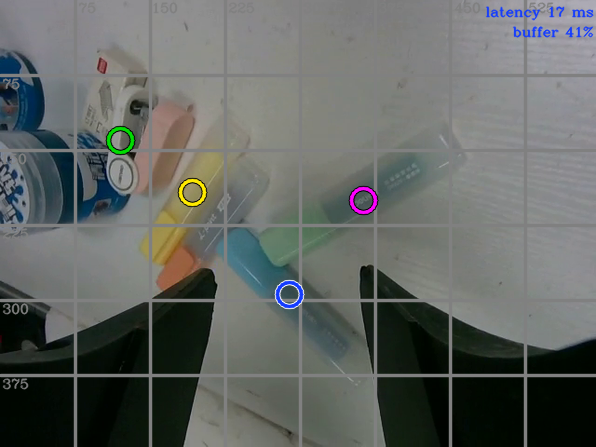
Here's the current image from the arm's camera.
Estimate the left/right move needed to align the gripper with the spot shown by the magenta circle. right 3.7 cm
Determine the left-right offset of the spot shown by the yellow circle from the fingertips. left 6.1 cm
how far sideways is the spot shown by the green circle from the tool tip left 10.4 cm
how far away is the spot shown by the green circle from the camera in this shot 22.4 cm
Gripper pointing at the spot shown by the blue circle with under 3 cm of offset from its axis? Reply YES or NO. NO
